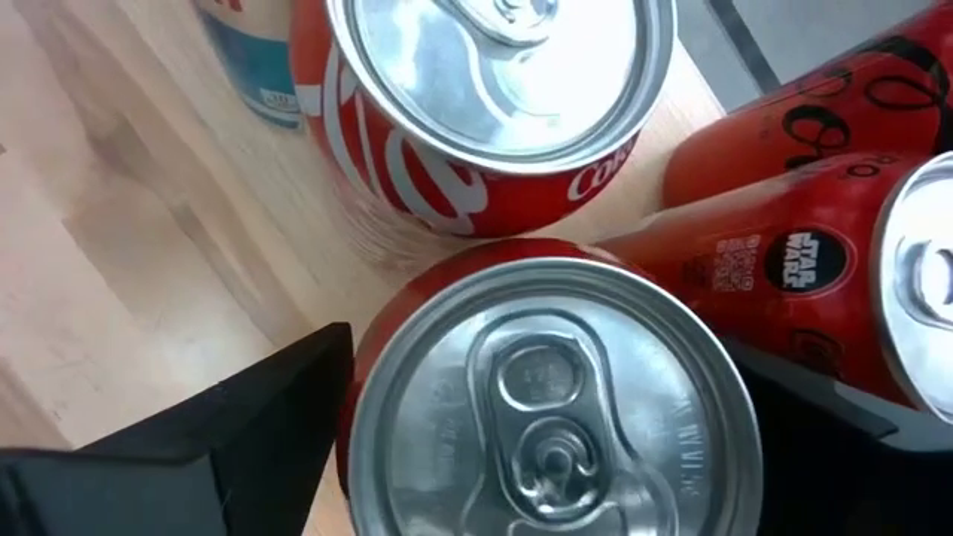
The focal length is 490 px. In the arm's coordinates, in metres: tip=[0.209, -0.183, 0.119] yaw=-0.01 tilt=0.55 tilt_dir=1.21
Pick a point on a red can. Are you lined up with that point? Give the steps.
Red can: at (554, 399)
Where the gripper would land: (519, 346)
Offset right in the picture ≈ -0.007 m (measured in the arm's xy plane; from this camera angle, the point appears right of the landing spot)
Offset up in the picture ≈ -0.007 m
Picture right, in the arm's axes = (cos(yaw), sin(yaw)) = (cos(-0.01), sin(-0.01)) = (1.000, -0.010)
Picture up, in the arm's axes = (-sin(yaw), cos(yaw)) = (0.010, 1.000)
Move = offset right · picture right + offset up · picture up = -0.007 · (1.000, -0.010) + (-0.007) · (0.010, 1.000) = (-0.007, -0.007) m
Target = tip + move = (0.209, -0.183) + (-0.007, -0.007) = (0.202, -0.190) m
Distance to move = √((-0.007)² + (-0.007)²) = 0.010 m
Lined up (within 0.02 m)? 0.010 < 0.02, so yes
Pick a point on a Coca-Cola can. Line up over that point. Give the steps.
Coca-Cola can: at (492, 104)
Where the gripper would land: (519, 346)
Offset right in the picture ≈ -0.019 m
Offset up in the picture ≈ 0.033 m
Picture right, in the arm's axes = (cos(yaw), sin(yaw)) = (cos(-0.01), sin(-0.01)) = (1.000, -0.010)
Picture up, in the arm's axes = (-sin(yaw), cos(yaw)) = (0.010, 1.000)
Move = offset right · picture right + offset up · picture up = -0.019 · (1.000, -0.010) + 0.033 · (0.010, 1.000) = (-0.019, 0.033) m
Target = tip + move = (0.209, -0.183) + (-0.019, 0.033) = (0.190, -0.150) m
Distance to move = √((-0.019)² + 0.033²) = 0.038 m
Already lined up (within 0.02 m)? 0.038 ≥ 0.02, so no
